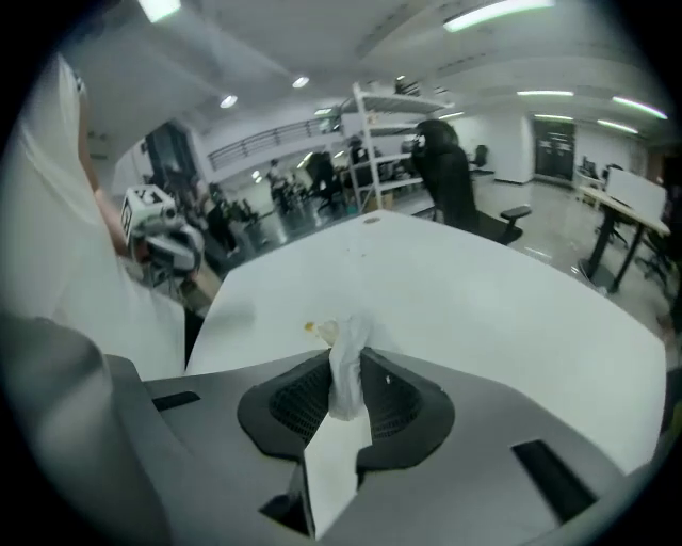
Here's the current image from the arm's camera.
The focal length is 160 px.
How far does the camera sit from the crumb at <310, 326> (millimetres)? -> Roughly 208 millimetres.
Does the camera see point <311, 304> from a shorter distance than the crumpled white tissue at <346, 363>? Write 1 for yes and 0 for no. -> 0
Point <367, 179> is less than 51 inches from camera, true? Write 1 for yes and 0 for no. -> 0
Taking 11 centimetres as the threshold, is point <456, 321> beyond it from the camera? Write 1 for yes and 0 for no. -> 1
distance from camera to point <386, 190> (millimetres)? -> Estimated at 2114 millimetres.
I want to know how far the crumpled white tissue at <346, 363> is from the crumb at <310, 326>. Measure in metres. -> Around 0.120 metres, point to point.
